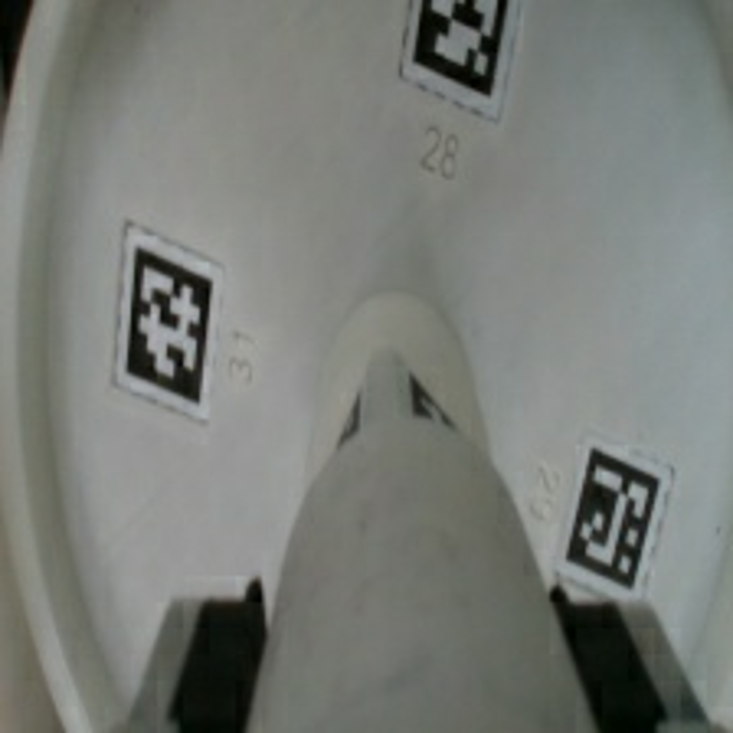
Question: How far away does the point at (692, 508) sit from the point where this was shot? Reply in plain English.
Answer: 5.5 inches, roughly.

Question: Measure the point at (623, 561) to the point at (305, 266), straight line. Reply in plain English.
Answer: I'd say 3.9 inches.

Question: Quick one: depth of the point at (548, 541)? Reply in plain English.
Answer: It's about 5.6 inches away.

